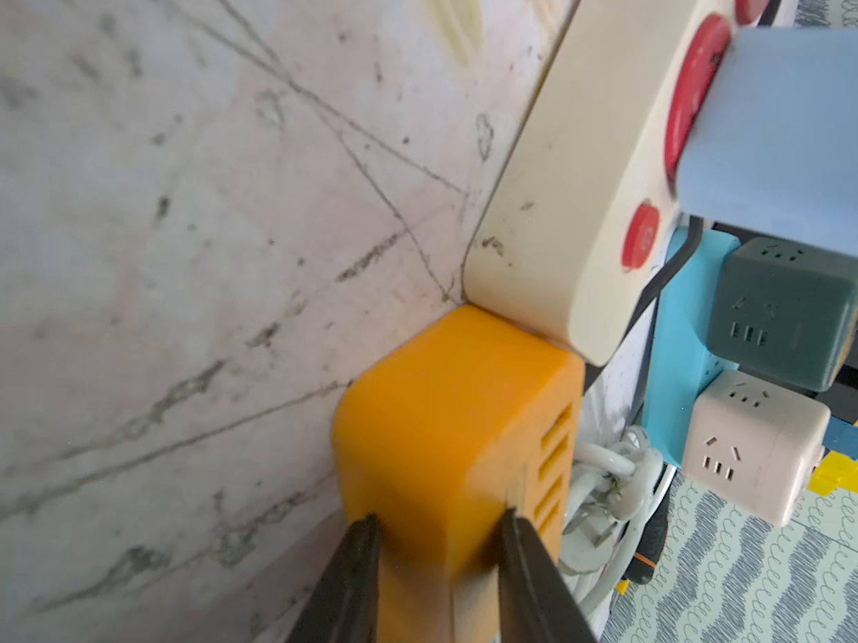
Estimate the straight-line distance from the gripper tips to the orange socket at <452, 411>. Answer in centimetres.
3.0cm

